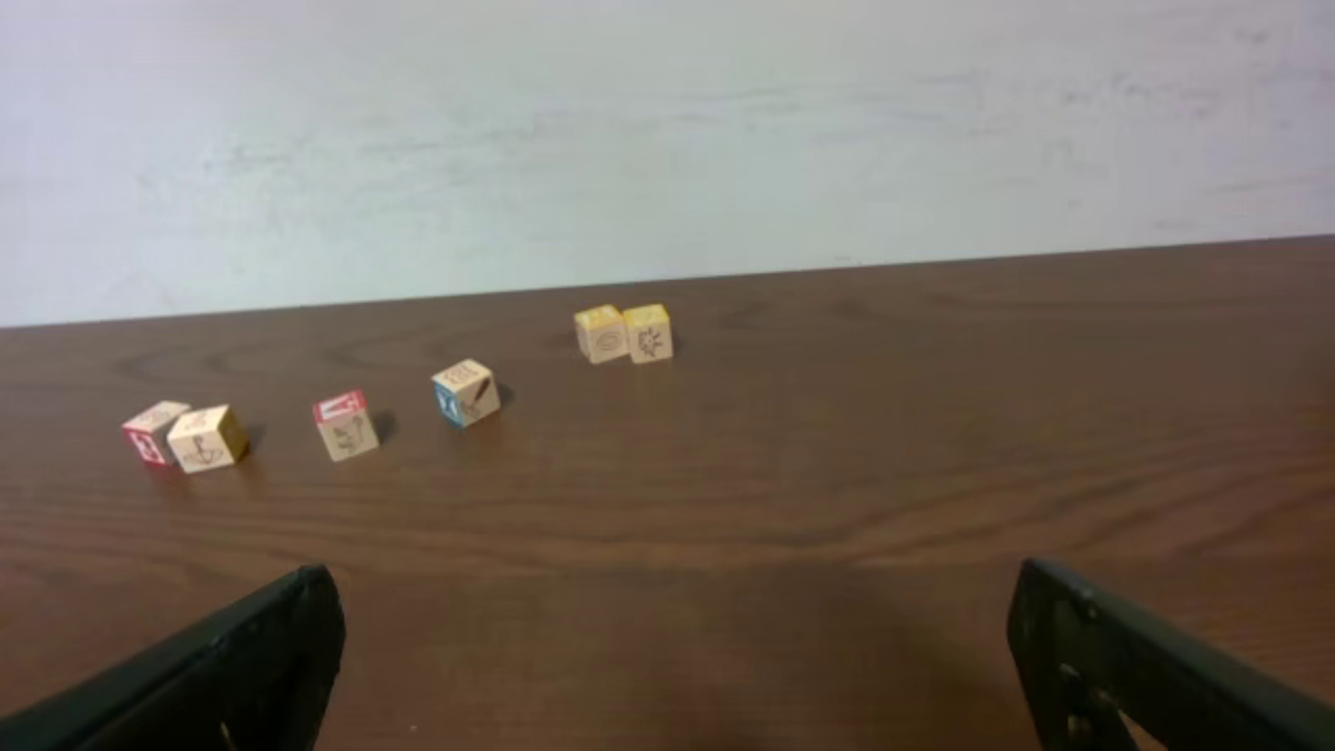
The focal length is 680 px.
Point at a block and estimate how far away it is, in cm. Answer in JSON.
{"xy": [466, 382], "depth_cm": 43.1}
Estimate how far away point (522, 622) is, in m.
0.303
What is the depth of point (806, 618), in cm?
28.9
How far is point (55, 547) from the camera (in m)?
0.382
